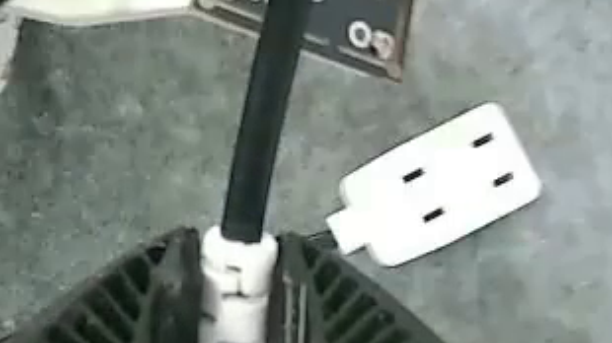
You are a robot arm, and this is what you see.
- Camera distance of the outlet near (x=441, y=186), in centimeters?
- about 24.6 cm
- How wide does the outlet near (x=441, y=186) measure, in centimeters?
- about 3.1 cm
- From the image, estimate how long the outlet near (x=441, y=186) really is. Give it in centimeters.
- about 5.9 cm
